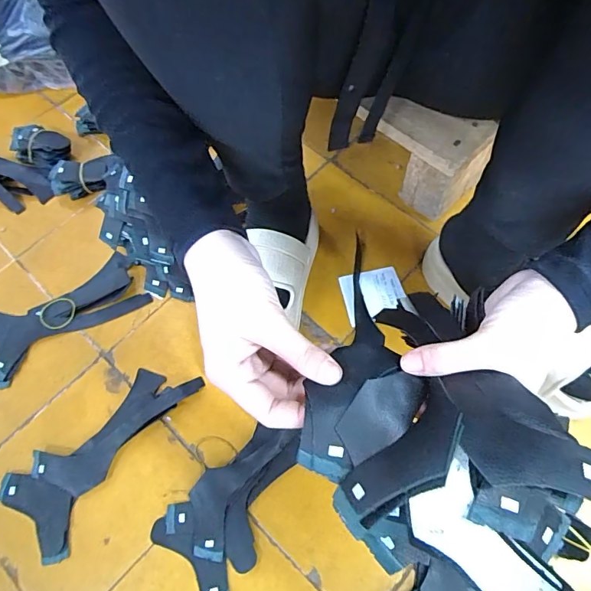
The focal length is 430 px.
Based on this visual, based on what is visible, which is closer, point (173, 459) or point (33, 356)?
point (173, 459)

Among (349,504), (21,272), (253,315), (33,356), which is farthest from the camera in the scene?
(21,272)

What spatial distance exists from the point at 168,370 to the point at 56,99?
1.593 ft

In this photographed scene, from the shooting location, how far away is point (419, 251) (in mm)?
558

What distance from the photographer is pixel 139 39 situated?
0.268m

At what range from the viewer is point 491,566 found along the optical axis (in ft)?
0.644

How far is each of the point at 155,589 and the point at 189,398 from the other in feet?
0.605

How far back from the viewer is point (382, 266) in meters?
0.554

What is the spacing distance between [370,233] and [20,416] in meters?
0.473

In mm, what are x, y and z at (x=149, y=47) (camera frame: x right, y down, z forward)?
(-90, -153, 273)

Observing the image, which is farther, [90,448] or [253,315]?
[90,448]

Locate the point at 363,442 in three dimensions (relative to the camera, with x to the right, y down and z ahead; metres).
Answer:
(0.039, 0.084, 0.242)

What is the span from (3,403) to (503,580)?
0.528 meters

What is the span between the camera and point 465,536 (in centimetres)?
20.4

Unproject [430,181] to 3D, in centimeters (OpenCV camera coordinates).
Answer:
(16.2, -13.6, 51.8)

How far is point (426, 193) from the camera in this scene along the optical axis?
53.4 cm

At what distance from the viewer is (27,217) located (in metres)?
0.613

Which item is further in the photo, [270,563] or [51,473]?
[51,473]

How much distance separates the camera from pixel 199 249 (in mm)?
271

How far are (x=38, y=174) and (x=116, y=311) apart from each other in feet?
0.798

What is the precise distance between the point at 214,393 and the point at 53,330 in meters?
0.217

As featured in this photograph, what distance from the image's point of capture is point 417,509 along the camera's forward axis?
0.214 m

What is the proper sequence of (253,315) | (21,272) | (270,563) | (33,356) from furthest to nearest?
(21,272) > (33,356) > (270,563) > (253,315)
